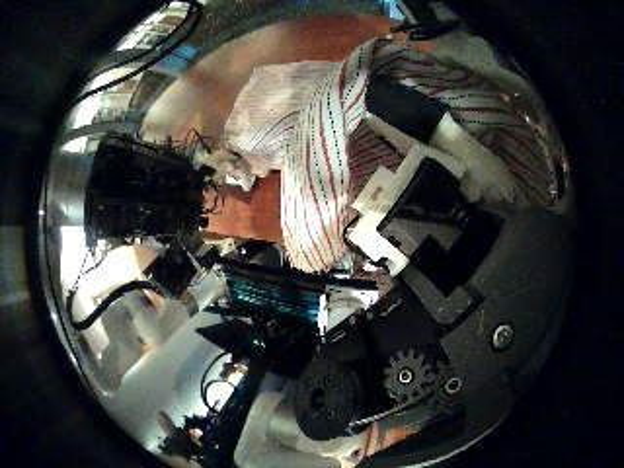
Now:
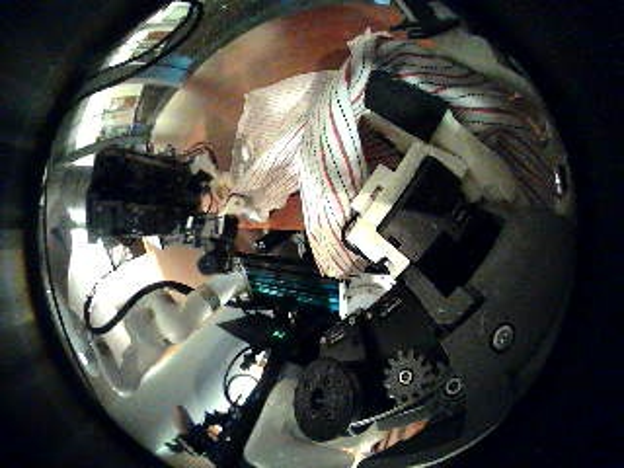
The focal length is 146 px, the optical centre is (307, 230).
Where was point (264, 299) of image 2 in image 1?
[243, 306]
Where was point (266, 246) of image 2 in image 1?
[247, 253]
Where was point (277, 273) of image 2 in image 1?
[257, 282]
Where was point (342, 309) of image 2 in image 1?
[322, 320]
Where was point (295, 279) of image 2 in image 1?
[275, 289]
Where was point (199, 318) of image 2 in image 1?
[177, 322]
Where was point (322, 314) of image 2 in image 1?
[302, 325]
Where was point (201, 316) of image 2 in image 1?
[179, 320]
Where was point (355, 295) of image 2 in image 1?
[335, 308]
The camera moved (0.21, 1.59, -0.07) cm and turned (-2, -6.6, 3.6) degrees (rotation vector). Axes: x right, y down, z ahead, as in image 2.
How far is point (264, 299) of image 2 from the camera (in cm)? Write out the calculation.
In image 1: (243, 306)
Lens distortion: too large to triangulate
Depth: about 49.8 cm
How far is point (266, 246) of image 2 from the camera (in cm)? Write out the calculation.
In image 1: (247, 253)
Lens distortion: small
Without the rotation = (247, 253) rotated by (2, 6.6, -3.6) degrees = (267, 250)
Parallax in y = 250 - 246 = 4 px, too small to triangulate
Depth: about 48.3 cm
